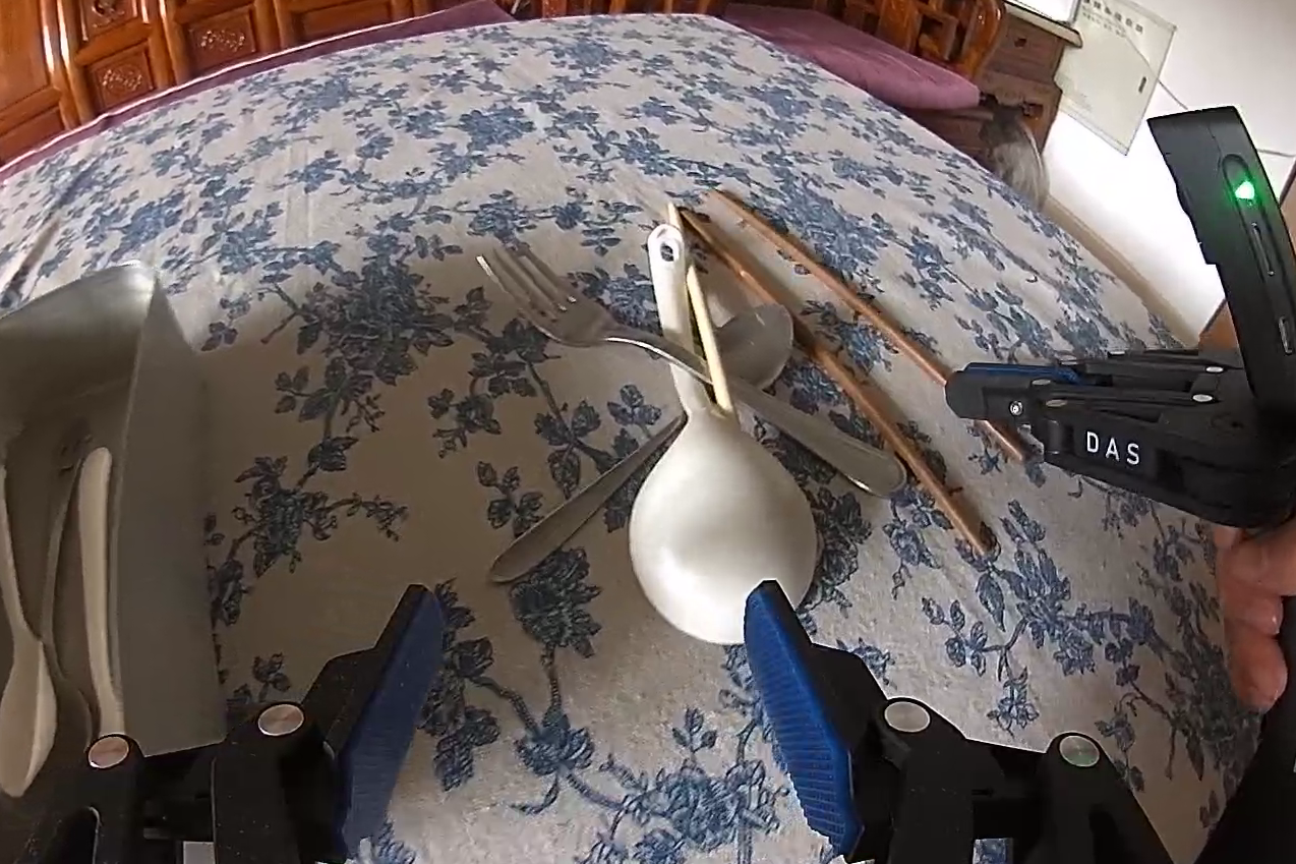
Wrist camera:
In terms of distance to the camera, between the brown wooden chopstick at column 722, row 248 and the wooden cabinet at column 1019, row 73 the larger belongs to the wooden cabinet.
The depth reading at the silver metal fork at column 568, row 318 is twenty-four centimetres.
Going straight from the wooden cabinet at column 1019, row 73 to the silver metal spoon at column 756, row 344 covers one hundred fifty-seven centimetres.
